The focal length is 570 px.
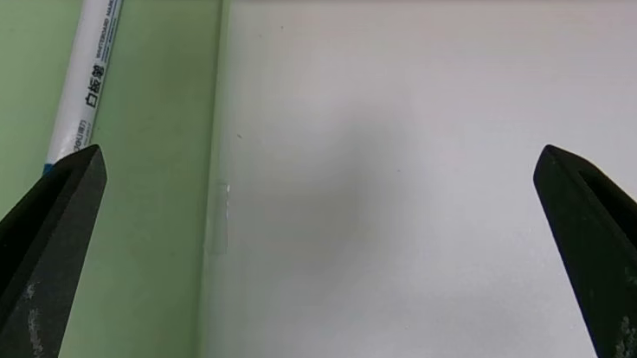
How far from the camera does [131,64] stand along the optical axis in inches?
10.27

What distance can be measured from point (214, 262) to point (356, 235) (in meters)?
0.062

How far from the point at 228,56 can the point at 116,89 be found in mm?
55

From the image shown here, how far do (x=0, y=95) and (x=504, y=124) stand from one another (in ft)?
0.764

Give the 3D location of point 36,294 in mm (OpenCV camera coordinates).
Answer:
(-44, 18, 83)

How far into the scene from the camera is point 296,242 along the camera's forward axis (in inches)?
9.54

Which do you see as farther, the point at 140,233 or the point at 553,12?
the point at 553,12

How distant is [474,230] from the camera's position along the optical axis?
0.801 ft

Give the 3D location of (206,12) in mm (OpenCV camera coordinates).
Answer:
(-54, -79, 267)

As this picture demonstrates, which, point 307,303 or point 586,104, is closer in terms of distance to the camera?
point 307,303

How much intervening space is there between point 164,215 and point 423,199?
0.113 metres

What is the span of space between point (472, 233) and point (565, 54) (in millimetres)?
94

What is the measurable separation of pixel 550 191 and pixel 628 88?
0.547 feet

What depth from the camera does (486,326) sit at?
0.770 ft

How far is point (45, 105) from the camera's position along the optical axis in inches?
10.07

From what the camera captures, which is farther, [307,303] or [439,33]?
[439,33]

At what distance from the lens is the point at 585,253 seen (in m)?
0.108

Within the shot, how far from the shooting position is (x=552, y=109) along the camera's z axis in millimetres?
257

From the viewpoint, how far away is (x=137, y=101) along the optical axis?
0.841 ft

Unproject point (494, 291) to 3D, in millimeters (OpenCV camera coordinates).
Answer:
(72, 47, 238)

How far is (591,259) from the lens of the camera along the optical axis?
0.348ft
